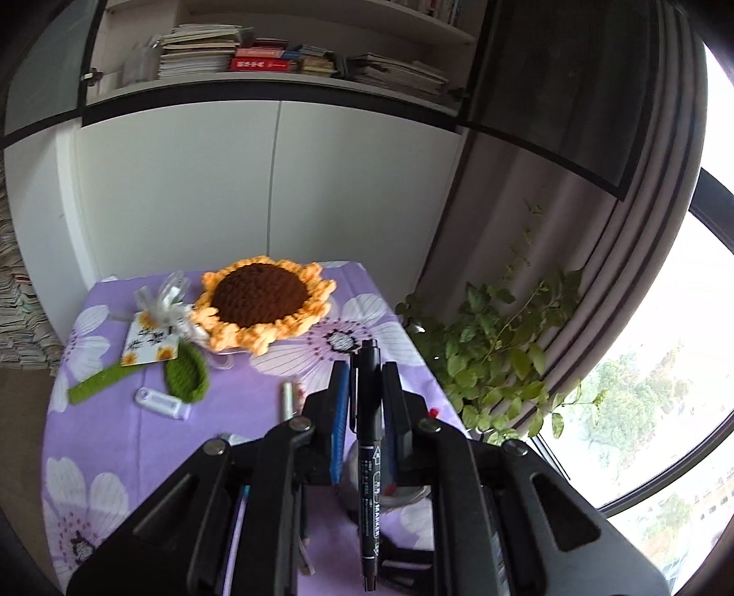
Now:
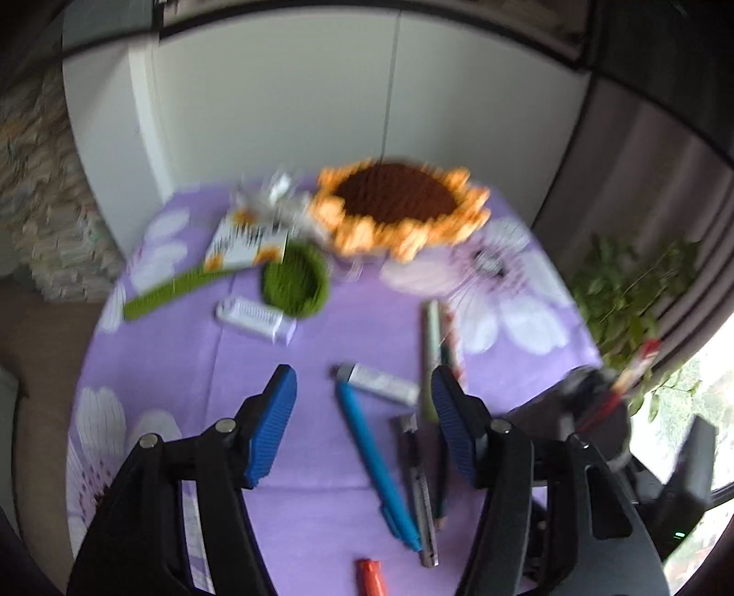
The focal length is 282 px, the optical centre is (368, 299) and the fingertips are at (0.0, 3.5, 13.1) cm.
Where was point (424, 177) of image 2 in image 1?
[280, 278]
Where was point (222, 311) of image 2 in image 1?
[139, 398]
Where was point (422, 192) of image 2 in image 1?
[273, 296]
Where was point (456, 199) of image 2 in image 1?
[309, 290]
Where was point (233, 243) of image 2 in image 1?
[141, 341]
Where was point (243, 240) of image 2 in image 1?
[148, 339]
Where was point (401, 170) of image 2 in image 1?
[260, 273]
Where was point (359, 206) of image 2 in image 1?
[226, 312]
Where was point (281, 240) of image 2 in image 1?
[174, 340]
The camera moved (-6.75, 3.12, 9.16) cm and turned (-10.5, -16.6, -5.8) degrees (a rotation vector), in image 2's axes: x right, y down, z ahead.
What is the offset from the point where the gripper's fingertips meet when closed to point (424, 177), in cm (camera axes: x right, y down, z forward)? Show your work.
Same point in image 1: (280, 278)
Lens distortion: too large to triangulate
Depth by eye ≈ 27.2 cm
Right of the camera ≈ 5.8 cm
Down from the camera ≈ -12.9 cm
Offset = (right, down, depth) - fingertips = (5.8, -12.9, 27.2) - (0.0, 3.5, 13.1) = (5.8, -16.4, 14.1) cm
Between the fingers? no
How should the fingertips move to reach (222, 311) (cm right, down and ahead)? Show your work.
Same point in image 1: (139, 398)
Lens distortion: too large to triangulate
Depth by eye ≈ 23.2 cm
Right of the camera ≈ -13.3 cm
Down from the camera ≈ 1.0 cm
Offset = (right, down, depth) - fingertips = (-13.3, 1.0, 23.2) - (0.0, 3.5, 13.1) = (-13.3, -2.5, 10.1) cm
Between the fingers? no
